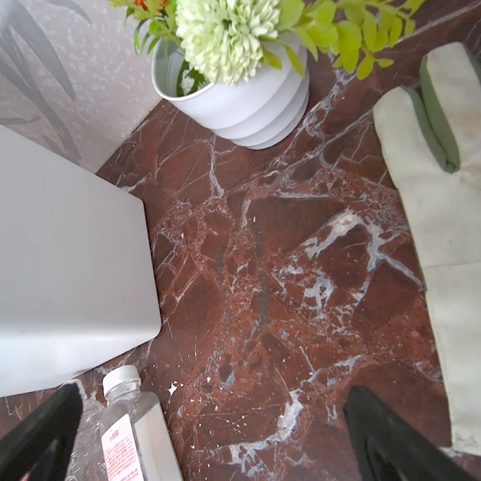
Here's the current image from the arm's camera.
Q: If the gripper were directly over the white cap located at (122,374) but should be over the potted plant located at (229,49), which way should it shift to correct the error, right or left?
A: Right.
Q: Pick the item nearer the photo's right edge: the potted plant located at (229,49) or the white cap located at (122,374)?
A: The potted plant.
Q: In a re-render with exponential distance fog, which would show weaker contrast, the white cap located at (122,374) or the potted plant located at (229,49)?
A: The white cap.
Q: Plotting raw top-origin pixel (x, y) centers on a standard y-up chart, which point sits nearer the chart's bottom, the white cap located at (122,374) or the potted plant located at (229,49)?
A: The potted plant.
